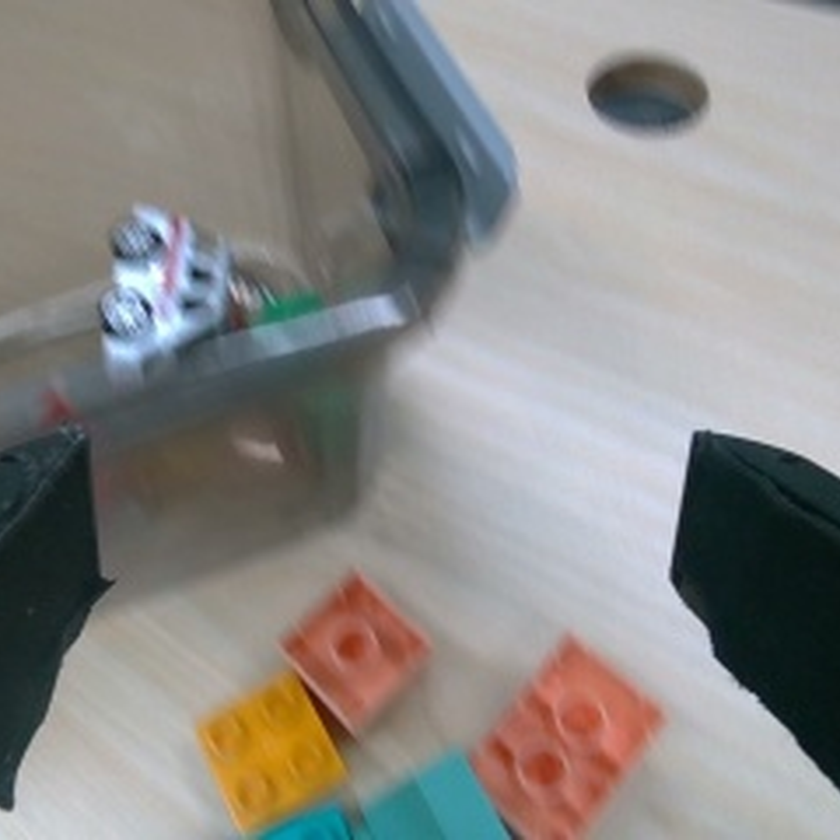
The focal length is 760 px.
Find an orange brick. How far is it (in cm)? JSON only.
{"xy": [554, 757], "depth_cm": 19.3}
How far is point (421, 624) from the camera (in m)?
0.23
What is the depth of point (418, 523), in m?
0.25
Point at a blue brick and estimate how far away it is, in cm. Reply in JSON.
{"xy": [439, 806], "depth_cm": 18.0}
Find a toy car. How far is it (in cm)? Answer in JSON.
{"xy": [166, 306], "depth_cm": 24.7}
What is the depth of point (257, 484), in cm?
20.0
